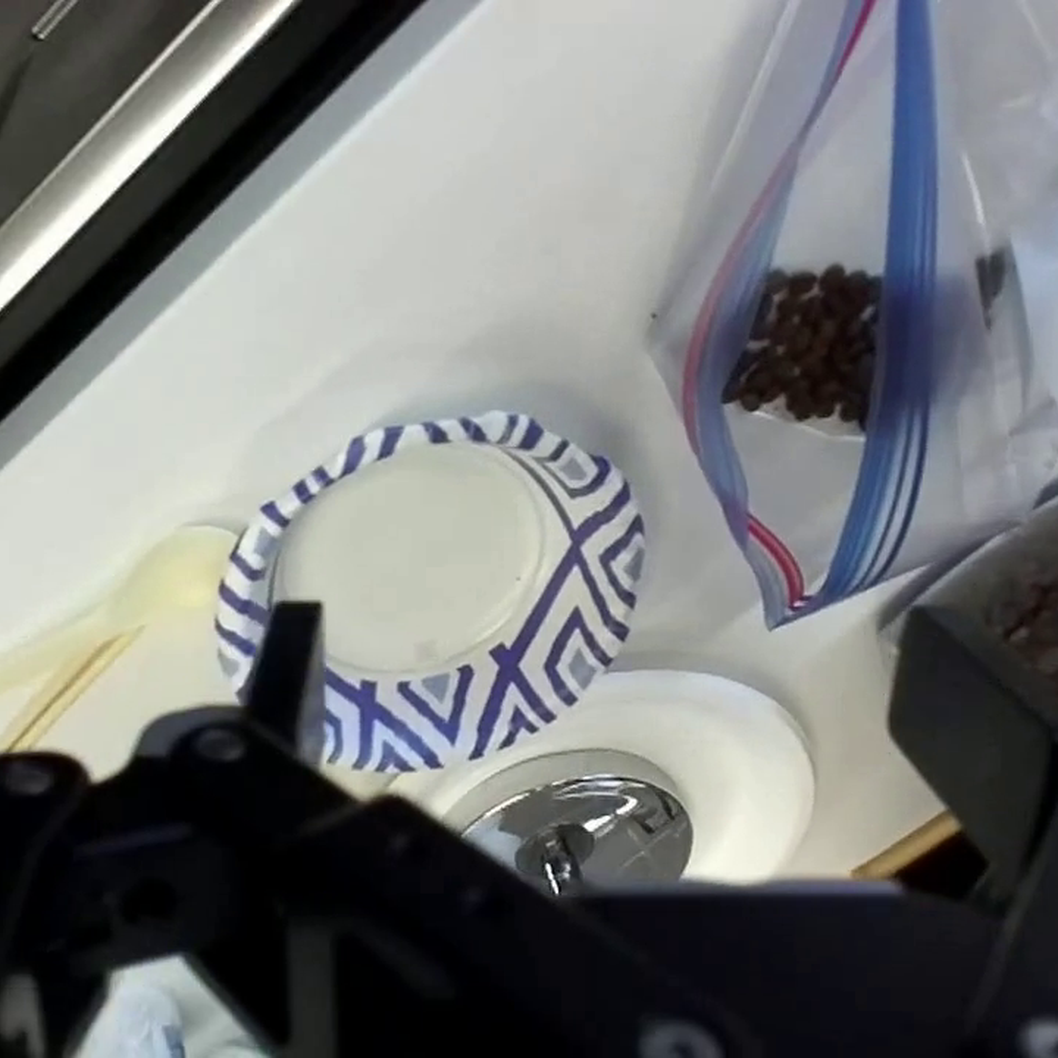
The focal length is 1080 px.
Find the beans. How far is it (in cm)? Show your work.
Position in the image: (808, 346)
Opposite edges: (795, 419), (812, 271)
Span in the image = √((812 − 795)² + (419 − 271)²) = 149 px
Actual span ≈ 5.4 cm
Depth = focal length × actual span / span in the image = 1080 × 5.4 / 149 = 39.1 cm
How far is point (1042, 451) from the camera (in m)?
0.32
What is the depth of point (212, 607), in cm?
37.9
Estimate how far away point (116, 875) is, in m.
0.11
